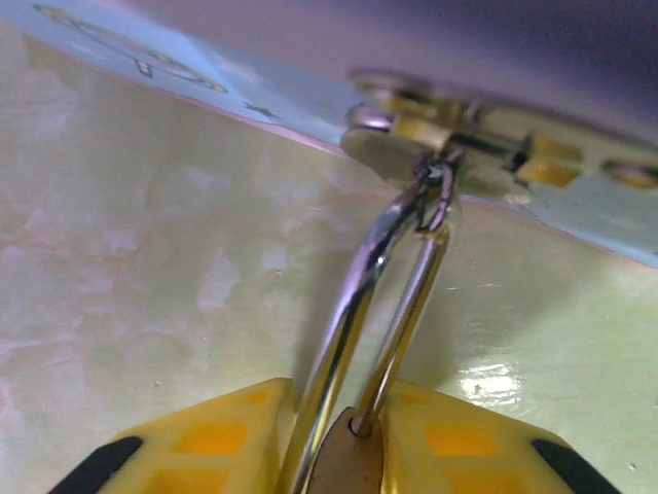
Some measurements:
Operator: Camera distance of the padlock at (348,465)? Reply in plain English.
Robot: The padlock at (348,465) sits about 7.2 centimeters away.
Operator: Quick one: depth of point (348,263)? Reply in plain English.
Robot: It's 9.1 centimeters away.
Operator: Estimate how far point (402,362) lies from the padlock at (348,465) in the physical scene. Reply in plain English.
Robot: The distance is about 2.8 centimeters.
Operator: Give the depth of point (191,154) relative to the camera. Reply in plain English.
Robot: Approximately 9.0 centimeters.
Operator: From the viewpoint of this shot, is point (73,274) under 20 centimeters away? Reply YES or NO.
Robot: YES
Operator: Give me the range from the camera to point (66,397). Reply in plain English.
Robot: That's 9.7 centimeters.
Operator: Tell me how far into the scene point (402,362) sits, measured from the camera. Reply in plain English.
Robot: About 9.3 centimeters.
